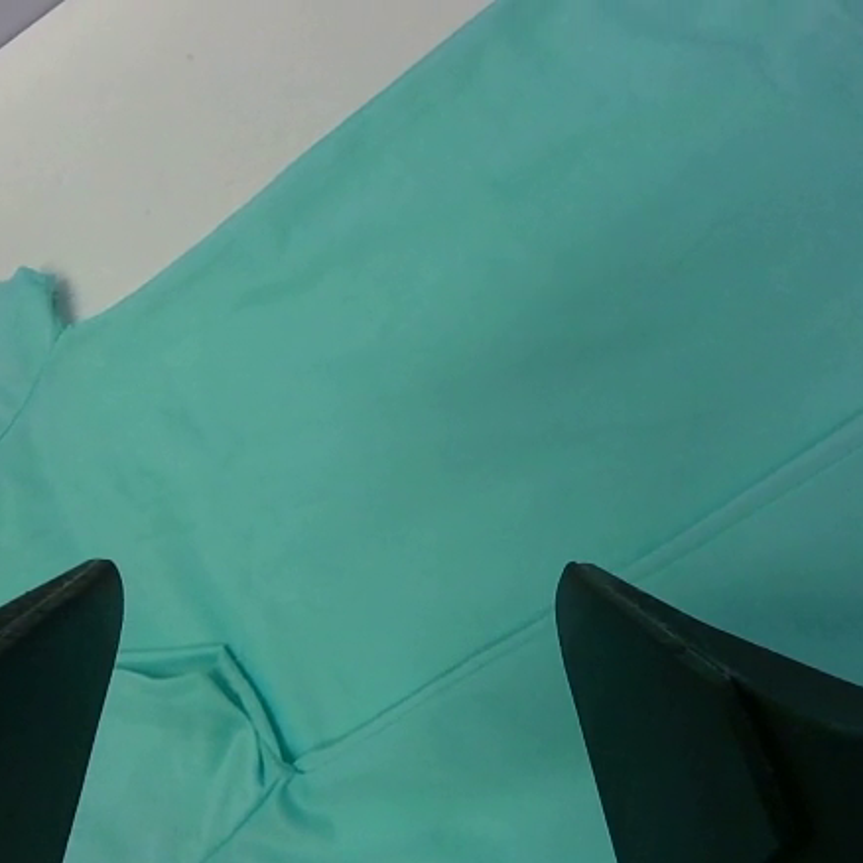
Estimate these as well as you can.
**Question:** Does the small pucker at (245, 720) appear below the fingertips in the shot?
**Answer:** Yes.

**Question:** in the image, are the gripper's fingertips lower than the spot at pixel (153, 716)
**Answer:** No.

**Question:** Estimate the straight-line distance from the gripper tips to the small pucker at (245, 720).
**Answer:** Estimated at 20.6 centimetres.

